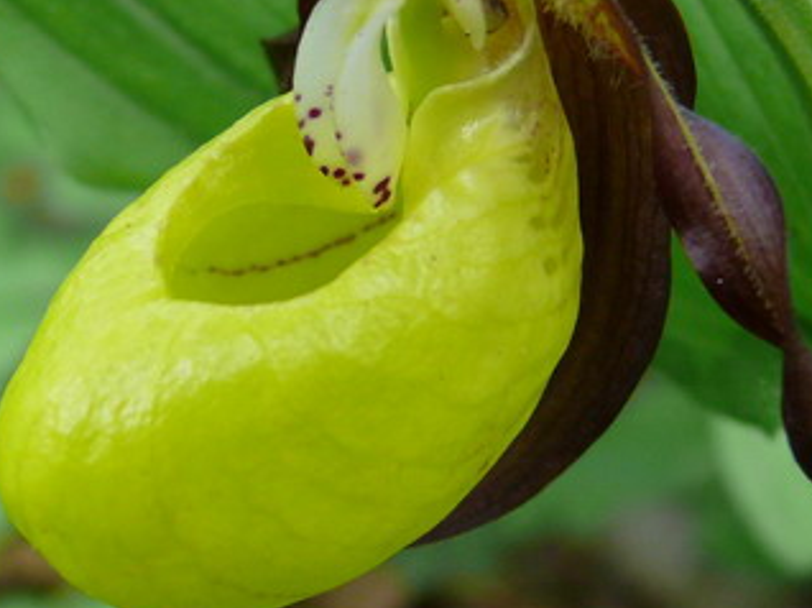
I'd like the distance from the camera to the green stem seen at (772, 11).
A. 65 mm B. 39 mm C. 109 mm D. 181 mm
C

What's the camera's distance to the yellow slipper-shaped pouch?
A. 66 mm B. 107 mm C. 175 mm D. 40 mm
B

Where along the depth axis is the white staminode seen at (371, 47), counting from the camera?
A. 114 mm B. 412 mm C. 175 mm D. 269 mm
A

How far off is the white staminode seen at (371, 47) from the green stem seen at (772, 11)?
20 mm

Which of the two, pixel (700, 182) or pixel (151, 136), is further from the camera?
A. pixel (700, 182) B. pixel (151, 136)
B

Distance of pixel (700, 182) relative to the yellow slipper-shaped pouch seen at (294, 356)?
22 mm

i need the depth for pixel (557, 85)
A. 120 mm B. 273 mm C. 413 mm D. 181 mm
A

